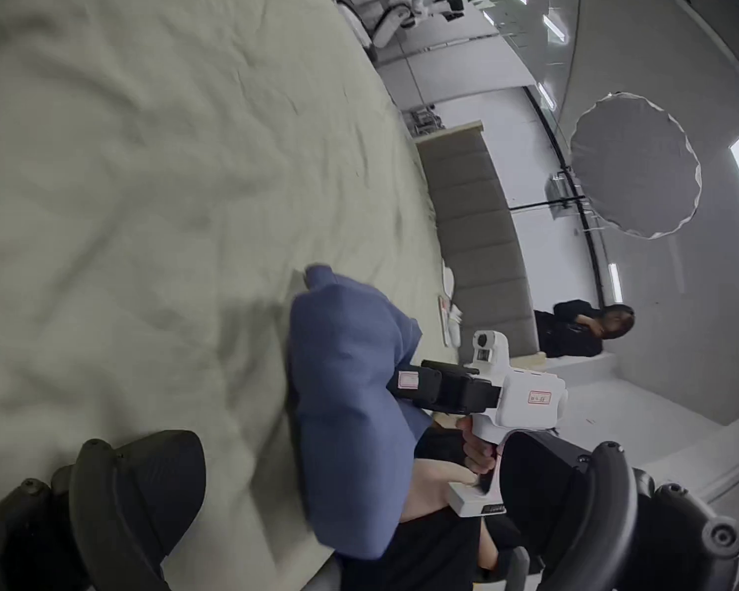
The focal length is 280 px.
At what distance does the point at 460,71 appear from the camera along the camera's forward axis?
229.7 cm

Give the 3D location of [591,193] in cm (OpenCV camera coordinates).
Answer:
(124.6, -56.9, 119.2)

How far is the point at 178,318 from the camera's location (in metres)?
0.094

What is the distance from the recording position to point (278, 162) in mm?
180

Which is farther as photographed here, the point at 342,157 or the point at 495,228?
the point at 495,228

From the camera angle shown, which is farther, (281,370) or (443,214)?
(443,214)

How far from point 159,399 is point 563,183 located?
8246 millimetres

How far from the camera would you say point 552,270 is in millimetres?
5772

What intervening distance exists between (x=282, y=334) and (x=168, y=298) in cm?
7.4

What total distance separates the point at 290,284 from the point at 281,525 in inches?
5.63

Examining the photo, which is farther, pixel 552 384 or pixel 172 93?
pixel 552 384

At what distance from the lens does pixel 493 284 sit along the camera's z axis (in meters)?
1.110

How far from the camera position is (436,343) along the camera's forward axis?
2.436 feet

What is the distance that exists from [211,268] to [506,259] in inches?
46.87

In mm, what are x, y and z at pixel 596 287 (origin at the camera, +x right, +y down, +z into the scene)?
(5353, -205, 5271)

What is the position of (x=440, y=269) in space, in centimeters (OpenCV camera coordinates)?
(27.7, -10.3, 107.2)

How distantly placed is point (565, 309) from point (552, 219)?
5784 mm

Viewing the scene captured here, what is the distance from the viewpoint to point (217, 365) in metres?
0.108

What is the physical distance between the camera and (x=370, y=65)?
0.744m

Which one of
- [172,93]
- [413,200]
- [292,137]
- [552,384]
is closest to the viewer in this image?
[172,93]

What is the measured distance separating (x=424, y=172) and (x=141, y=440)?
1399 mm

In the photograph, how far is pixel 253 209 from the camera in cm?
14.9

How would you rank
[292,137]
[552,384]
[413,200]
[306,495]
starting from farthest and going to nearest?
[413,200], [552,384], [292,137], [306,495]
